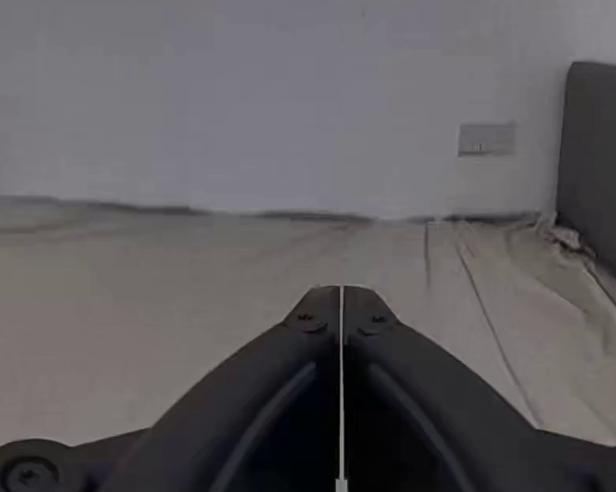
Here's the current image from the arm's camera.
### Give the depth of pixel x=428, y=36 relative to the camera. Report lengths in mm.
1129 mm

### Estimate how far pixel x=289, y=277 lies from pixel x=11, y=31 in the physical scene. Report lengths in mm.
1234 mm

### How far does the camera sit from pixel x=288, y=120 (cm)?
127.3 cm

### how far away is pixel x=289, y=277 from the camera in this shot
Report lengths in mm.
1087 mm

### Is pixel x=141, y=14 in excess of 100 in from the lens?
no

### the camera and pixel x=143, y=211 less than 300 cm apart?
yes

